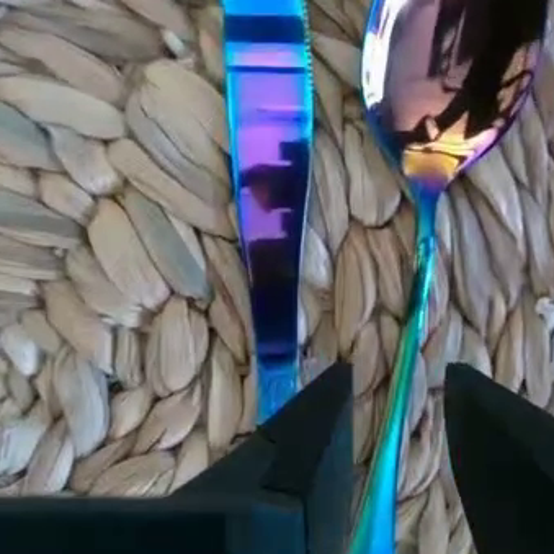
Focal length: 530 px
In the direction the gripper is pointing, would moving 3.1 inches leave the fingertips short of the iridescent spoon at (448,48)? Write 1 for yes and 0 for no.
0
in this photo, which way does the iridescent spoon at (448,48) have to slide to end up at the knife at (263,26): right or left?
left
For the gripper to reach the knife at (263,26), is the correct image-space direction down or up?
up
